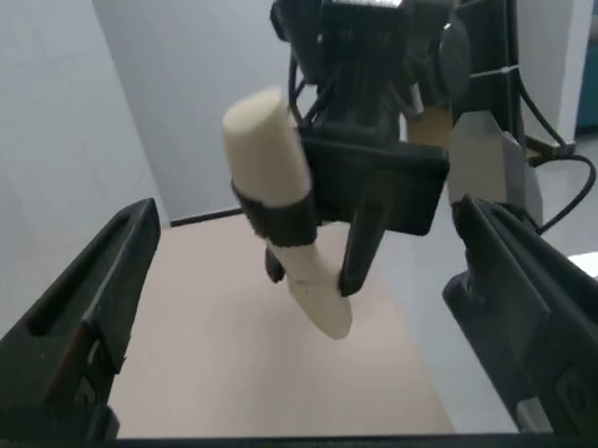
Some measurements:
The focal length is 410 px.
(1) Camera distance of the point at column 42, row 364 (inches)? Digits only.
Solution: 2.7
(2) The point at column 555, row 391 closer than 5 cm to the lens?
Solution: no
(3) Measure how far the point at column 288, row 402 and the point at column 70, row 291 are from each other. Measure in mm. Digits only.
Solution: 425
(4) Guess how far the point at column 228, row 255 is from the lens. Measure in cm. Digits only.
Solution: 81.3
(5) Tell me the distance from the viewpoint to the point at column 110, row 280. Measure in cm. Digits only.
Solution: 9.1
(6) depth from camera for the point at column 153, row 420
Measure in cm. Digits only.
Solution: 46.5
